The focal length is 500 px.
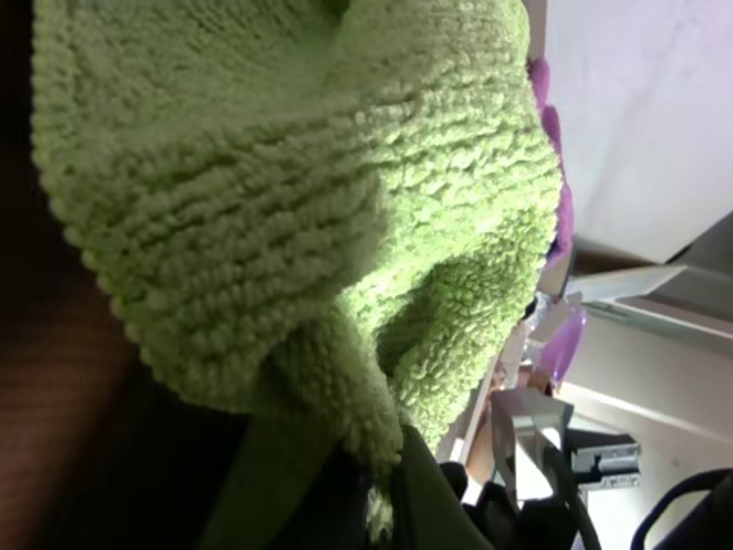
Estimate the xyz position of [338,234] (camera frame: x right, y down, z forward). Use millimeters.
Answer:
(-5, -7, 81)

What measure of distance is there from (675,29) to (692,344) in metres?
2.767

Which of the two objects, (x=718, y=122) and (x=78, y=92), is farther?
(x=718, y=122)

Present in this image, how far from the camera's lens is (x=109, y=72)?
81 millimetres

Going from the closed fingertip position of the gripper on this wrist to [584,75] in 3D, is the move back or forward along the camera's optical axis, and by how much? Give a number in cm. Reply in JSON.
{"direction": "forward", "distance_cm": 56.0}

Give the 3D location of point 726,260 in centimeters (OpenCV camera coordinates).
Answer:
(113.7, -4.6, 153.6)

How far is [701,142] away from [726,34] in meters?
0.254

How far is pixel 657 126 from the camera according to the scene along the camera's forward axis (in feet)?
2.356

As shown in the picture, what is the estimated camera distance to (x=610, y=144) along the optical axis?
81.8 cm

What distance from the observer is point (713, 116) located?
657mm

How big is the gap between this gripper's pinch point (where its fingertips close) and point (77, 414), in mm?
60

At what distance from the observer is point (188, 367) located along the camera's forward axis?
0.077 m

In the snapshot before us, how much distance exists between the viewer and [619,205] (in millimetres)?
1072

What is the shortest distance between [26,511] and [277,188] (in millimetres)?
81

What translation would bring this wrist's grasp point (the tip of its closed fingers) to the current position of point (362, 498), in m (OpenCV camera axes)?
(-0.001, -0.002, -0.024)

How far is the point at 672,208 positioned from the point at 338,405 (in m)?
1.120

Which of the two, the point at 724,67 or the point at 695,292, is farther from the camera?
the point at 695,292

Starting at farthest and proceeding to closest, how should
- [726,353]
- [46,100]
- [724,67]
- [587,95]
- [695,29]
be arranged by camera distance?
[726,353]
[587,95]
[724,67]
[695,29]
[46,100]

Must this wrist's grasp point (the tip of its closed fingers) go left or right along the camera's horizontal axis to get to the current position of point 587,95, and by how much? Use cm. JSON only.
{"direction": "right", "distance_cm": 31.4}

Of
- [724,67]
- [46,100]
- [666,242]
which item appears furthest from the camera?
[666,242]

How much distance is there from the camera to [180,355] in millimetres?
77

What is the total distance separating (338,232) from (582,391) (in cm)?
334.1

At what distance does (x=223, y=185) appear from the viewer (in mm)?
76

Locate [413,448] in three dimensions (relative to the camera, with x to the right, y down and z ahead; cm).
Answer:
(0.8, 2.9, 8.2)

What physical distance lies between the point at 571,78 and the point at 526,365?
1.362 metres

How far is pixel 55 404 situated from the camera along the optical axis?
95 mm

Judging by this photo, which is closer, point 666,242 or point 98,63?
point 98,63
